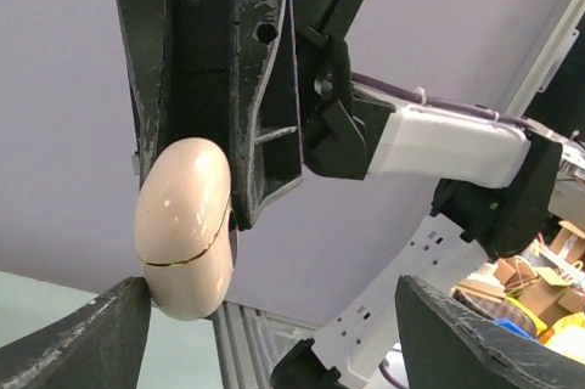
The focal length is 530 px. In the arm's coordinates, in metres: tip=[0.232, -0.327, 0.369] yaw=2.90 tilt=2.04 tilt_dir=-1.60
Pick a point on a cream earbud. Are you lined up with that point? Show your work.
Cream earbud: at (180, 238)
Where the gripper would land, going straight down: below the image
Gap right in the image ≈ -0.029 m
Gap up in the image ≈ -0.008 m (measured parallel to the ground, though from here the point appears above the landing spot)
Image right, in the arm's axes = (cos(yaw), sin(yaw)) = (cos(2.90), sin(2.90)) = (-0.971, 0.239)
Image up, in the arm's axes = (-sin(yaw), cos(yaw)) = (-0.239, -0.971)
Move = gap right · image right + gap up · image up = -0.029 · (-0.971, 0.239) + (-0.008) · (-0.239, -0.971) = (0.030, 0.001) m
Target = tip + move = (0.232, -0.327) + (0.030, 0.001) = (0.262, -0.326) m
Length of the move = √(0.030² + 0.001²) = 0.030 m
Lined up (within 0.02 m)? 0.030 ≥ 0.02, so no
